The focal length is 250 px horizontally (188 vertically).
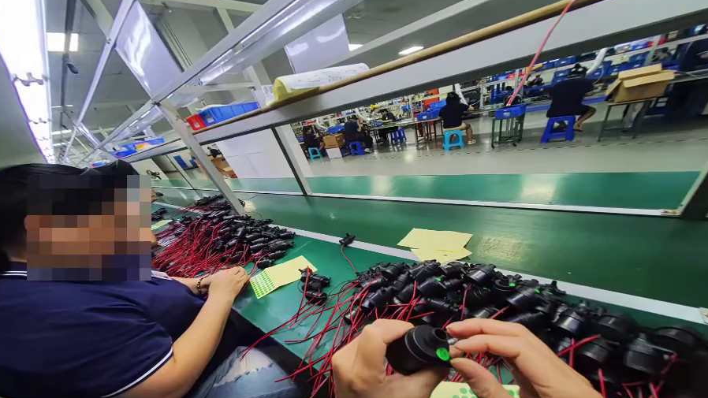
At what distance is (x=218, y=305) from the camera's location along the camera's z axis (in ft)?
1.778

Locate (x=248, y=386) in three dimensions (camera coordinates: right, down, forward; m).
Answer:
(-0.265, 0.625, 0.530)

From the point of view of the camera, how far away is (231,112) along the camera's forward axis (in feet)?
3.088

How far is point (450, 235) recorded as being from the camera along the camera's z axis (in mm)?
708

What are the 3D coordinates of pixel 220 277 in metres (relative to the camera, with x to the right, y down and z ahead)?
(-0.348, 0.274, 0.610)

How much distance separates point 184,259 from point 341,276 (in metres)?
0.727

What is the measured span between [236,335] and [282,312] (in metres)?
0.314

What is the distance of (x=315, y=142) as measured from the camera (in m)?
7.196

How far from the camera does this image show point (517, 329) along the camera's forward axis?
6.19 inches

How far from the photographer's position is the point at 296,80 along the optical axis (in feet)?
1.828

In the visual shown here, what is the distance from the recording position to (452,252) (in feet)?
2.124

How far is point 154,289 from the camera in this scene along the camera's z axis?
1.766 feet

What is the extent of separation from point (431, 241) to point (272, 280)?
49.6cm

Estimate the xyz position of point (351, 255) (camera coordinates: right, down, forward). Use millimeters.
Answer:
(-8, 237, 746)

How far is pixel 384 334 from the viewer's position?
0.519 ft
